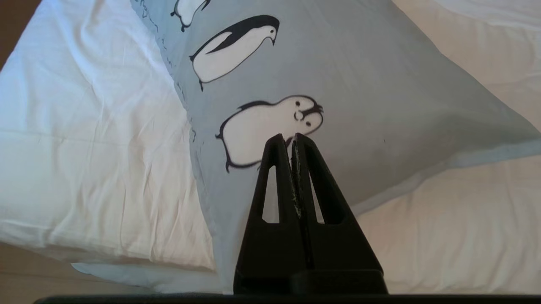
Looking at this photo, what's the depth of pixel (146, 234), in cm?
about 39.2 centimetres
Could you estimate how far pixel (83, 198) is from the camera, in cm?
about 40.6 centimetres
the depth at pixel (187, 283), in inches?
about 22.6 inches
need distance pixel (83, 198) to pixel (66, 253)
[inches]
about 7.1 inches
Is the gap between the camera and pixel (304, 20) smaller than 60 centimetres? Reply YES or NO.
YES
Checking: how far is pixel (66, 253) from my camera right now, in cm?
about 50.1 centimetres
